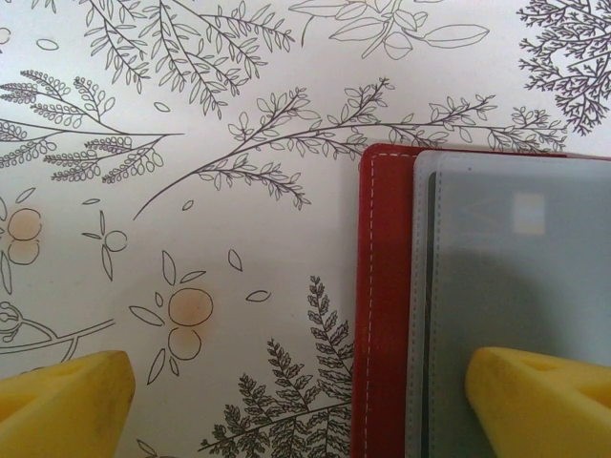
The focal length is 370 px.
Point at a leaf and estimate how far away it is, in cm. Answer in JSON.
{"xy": [143, 314], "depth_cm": 10.6}
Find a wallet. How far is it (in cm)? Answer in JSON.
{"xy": [484, 247], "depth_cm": 9.6}
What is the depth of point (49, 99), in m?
0.120
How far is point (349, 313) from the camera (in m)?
0.103
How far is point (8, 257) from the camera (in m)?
0.110
